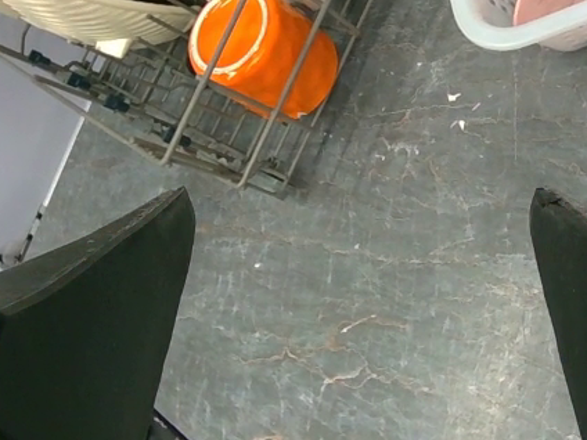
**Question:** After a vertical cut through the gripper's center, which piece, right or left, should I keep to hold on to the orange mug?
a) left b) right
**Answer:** a) left

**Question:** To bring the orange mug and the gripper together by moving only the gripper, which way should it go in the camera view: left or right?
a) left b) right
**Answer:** a) left

